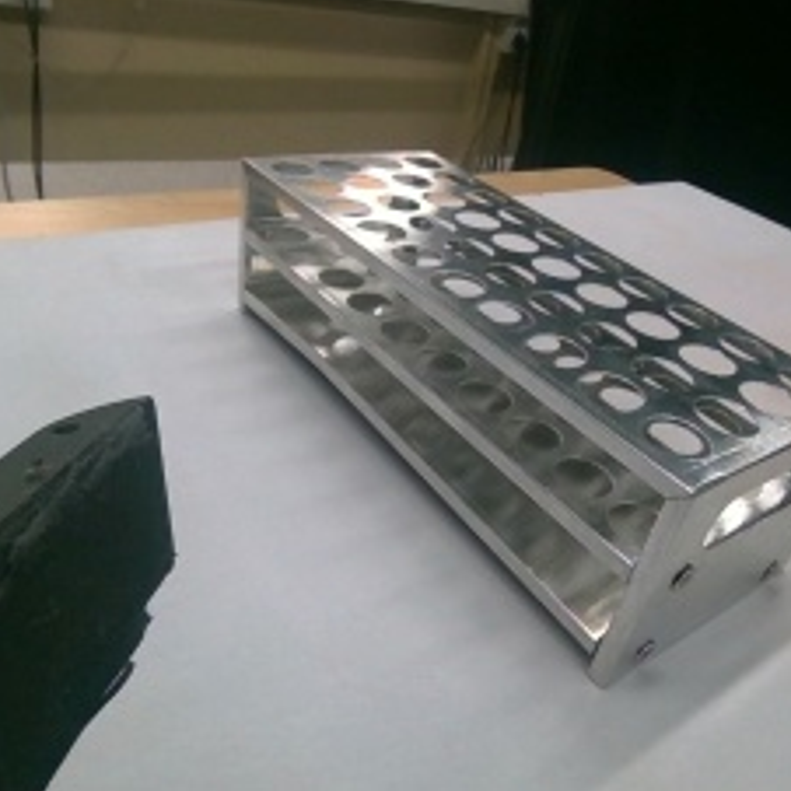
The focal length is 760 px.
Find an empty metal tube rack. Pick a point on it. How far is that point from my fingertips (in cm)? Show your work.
Where the fingertips would meet: pixel (523, 456), depth ≈ 11.2 cm
Empty metal tube rack: pixel (554, 369), depth ≈ 21.4 cm
Forward = object depth − fingertip depth = 21.4 − 11.2 = 10.2 cm
Right of the fingertips ≈ 1.9 cm
Down from the fingertips ≈ -1.8 cm
Distance = √(forward² + right² + down²) = √(10.2² + 1.9² + (-1.8)²) = 10.5 cm
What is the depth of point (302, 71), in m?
1.62
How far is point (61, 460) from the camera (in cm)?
7.5
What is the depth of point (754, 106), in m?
1.30
